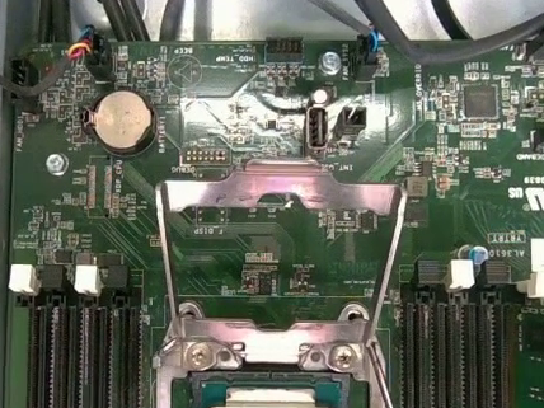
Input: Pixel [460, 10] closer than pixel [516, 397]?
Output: nope
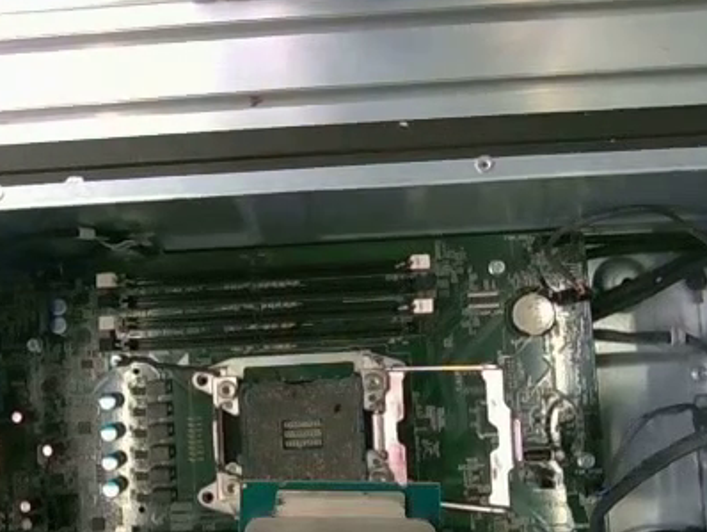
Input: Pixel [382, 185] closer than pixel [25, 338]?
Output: yep
